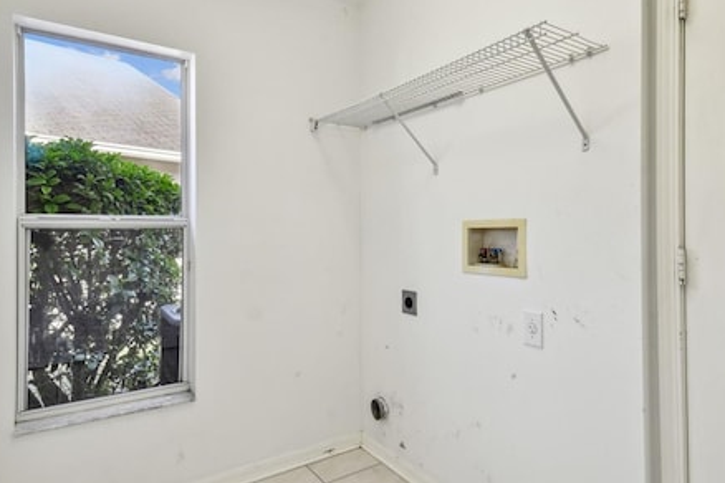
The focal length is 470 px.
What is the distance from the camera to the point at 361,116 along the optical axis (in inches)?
97.2

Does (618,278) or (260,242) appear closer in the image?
(618,278)

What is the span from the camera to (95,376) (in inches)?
83.1

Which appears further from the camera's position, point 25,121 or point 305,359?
point 305,359

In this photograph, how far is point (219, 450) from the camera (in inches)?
92.1

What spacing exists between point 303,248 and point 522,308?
1.22 meters

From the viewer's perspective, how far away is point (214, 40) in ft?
7.44

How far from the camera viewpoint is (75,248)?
6.72 ft

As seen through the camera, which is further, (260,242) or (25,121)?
(260,242)

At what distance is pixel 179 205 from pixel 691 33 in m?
2.12

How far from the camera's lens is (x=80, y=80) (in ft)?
6.76

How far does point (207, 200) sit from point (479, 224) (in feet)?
4.16

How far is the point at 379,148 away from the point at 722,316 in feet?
5.67

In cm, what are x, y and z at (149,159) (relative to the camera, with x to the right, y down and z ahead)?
(-99, -39, 222)

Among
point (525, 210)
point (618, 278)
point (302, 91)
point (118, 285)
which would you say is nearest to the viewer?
point (618, 278)

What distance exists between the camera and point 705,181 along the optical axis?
130 cm

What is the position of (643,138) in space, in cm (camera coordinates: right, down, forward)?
(85, -31, 140)

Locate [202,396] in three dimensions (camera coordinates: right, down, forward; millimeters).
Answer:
(-757, 732, 2283)

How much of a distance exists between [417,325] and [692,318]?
47.7 inches

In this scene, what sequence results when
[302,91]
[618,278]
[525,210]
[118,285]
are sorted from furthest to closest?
[302,91]
[118,285]
[525,210]
[618,278]

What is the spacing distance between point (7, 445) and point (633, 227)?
240 cm

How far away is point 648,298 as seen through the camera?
1.42 metres

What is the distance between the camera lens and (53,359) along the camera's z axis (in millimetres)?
2025
